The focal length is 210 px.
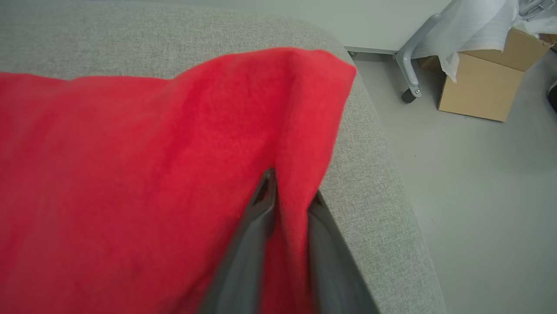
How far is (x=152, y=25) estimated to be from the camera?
171 millimetres

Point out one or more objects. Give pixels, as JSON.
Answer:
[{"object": "wheeled frame leg", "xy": [409, 65]}, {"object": "garment", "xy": [130, 174]}, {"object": "cardboard box", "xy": [478, 91]}]

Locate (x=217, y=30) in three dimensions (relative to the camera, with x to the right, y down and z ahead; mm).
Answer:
(-55, -111, 190)

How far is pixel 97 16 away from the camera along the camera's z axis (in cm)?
15.7

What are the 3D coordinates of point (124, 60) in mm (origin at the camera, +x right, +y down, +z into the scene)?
(-112, -69, 152)

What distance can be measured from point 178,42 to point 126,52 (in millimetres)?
39

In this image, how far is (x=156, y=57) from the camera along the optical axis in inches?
6.32

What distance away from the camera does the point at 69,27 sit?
0.481 feet

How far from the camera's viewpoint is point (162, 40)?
6.63 inches

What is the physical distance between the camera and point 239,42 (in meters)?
0.191

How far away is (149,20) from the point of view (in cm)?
17.2

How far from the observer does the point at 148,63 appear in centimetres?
15.6
